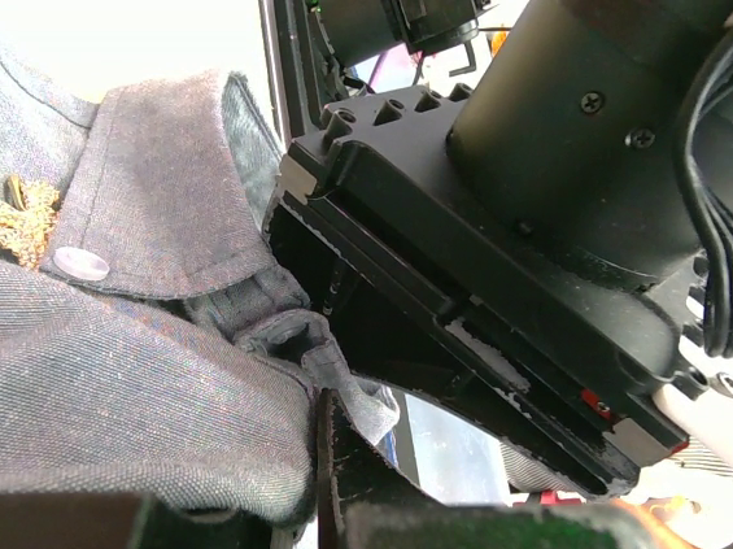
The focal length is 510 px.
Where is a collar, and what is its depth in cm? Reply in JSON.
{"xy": [161, 169], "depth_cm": 14.2}
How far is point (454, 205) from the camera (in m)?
0.092
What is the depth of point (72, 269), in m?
0.118
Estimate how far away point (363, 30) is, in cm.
40.2
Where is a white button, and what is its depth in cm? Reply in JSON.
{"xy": [81, 264], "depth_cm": 11.9}
